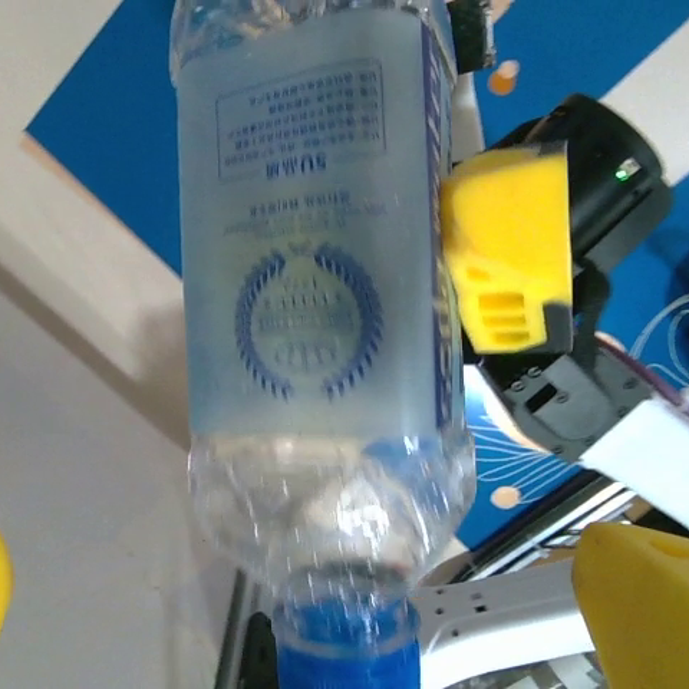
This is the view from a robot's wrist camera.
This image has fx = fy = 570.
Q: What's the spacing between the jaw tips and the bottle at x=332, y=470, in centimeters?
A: 1.6 cm.
